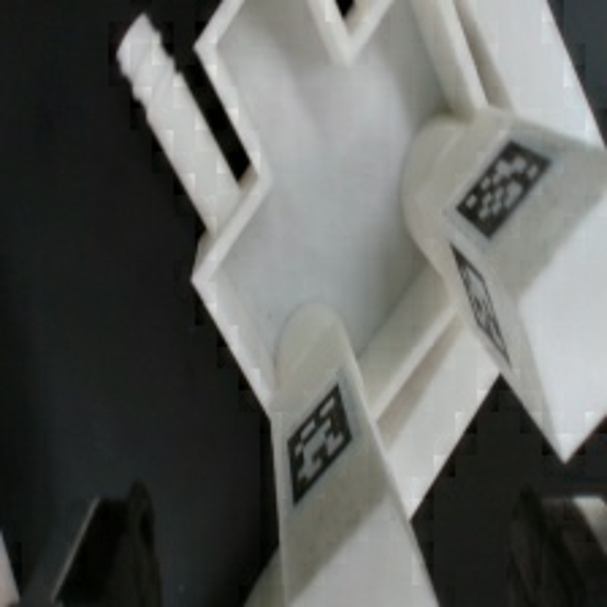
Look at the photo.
**Work out how far the ridged peg at (169, 104) is from the camera's viewpoint. Use centimetres. Roughly is fine.**
15 cm

**What's the range from the camera to the spot at (499, 386) in centimetres? Roughly is fine.**
21 cm

**What is the direct line distance between the spot at (556, 329) and the ridged peg at (169, 104) in centimetres? Roughly is fine.**
12 cm

**Compared with the spot at (499, 486), is the spot at (90, 47) farther from the camera? (yes/no)**
no

